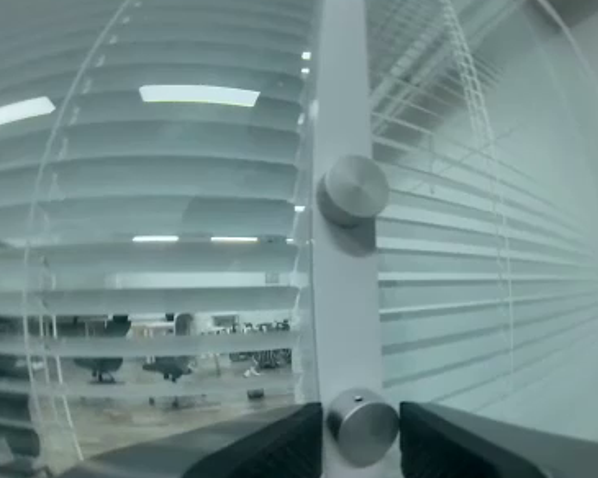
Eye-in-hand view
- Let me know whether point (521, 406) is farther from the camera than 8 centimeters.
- yep
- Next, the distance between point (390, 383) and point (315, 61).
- approx 19.6 centimeters
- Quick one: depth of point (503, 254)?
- The camera is 17.6 centimeters from point (503, 254).
